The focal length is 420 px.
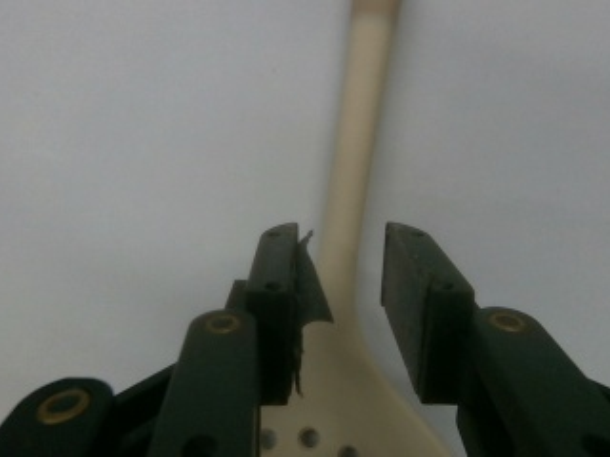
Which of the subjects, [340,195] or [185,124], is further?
[185,124]

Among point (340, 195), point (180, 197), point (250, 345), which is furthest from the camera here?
point (180, 197)

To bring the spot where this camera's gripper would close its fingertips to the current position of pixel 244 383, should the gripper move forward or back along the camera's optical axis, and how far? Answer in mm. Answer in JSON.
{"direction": "back", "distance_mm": 57}

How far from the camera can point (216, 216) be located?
5.90 inches

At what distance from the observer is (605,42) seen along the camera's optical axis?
0.145 meters

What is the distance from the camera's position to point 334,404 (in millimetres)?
111

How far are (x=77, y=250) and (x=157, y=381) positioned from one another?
10.9 centimetres

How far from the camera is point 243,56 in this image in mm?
157

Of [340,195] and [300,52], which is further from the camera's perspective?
[300,52]

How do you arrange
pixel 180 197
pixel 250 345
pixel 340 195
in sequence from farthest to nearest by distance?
1. pixel 180 197
2. pixel 340 195
3. pixel 250 345

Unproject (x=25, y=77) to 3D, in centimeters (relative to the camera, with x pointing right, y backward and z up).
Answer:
(-11.2, -16.4, 6.1)

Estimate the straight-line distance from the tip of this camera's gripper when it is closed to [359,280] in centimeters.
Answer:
2.5

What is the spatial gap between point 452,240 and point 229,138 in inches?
3.45

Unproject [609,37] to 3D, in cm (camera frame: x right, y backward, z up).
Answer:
(10.7, -14.5, 6.8)

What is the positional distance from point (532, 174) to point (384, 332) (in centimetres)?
7.5

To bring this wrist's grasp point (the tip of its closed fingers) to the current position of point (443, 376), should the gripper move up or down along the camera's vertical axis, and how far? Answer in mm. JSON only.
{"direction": "down", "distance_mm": 20}

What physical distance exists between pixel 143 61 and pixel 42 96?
0.141ft

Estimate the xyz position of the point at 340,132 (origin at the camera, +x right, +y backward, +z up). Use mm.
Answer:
(12, -144, 33)

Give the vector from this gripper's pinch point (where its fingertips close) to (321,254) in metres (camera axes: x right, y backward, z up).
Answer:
(-0.004, -0.013, -0.001)

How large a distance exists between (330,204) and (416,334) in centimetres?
6.4

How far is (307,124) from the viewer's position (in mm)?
151

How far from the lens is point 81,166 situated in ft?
0.516

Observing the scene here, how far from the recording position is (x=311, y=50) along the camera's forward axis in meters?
0.154

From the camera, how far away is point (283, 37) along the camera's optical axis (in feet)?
0.512

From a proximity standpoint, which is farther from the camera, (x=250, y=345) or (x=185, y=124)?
(x=185, y=124)

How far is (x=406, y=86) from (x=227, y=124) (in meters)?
0.067

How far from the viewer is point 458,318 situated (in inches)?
2.82
